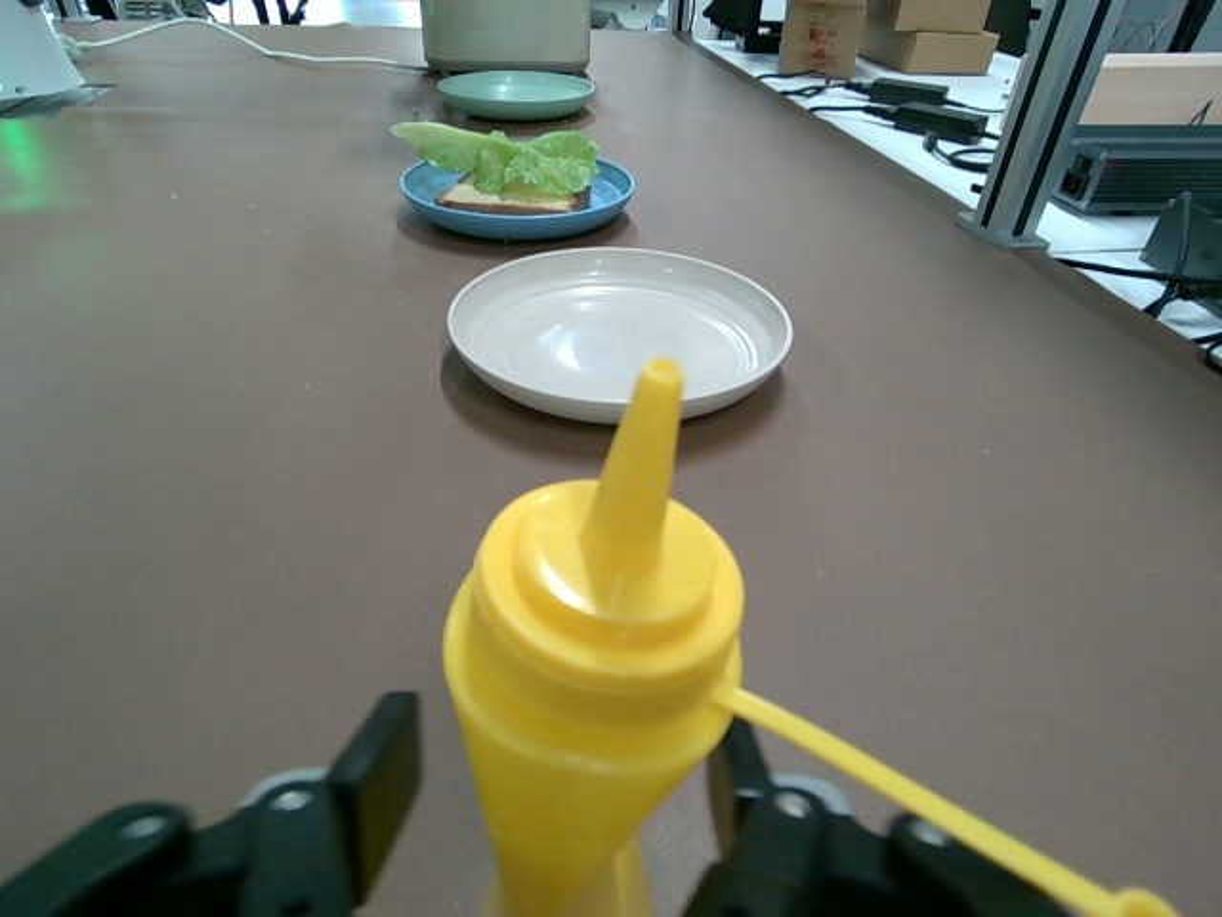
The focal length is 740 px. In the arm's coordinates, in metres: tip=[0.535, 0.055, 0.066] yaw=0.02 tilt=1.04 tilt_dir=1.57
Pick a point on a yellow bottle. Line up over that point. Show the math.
Yellow bottle: at (592, 629)
Going straight down, the gripper lands at: (569, 876)
Gap right in the image ≈ 0.005 m
Gap up in the image ≈ -0.035 m (measured in the arm's xy plane; from this camera angle, the point appears above the landing spot)
Image right, in the arm's axes = (cos(yaw), sin(yaw)) = (cos(0.02), sin(0.02)) = (1.000, 0.020)
Image up, in the arm's axes = (-sin(yaw), cos(yaw)) = (-0.020, 1.000)
Move = gap right × image right + gap up × image up = 0.005 × (1.000, 0.020) + (-0.035) × (-0.020, 1.000) = (0.006, -0.035) m
Goal = tip + move = (0.535, 0.055) + (0.006, -0.035) = (0.541, 0.020) m
Length of the move = √(0.006² + (-0.035)²) = 0.036 m
Lined up to begin with (within 0.02 m)? 0.036 ≥ 0.02, so no
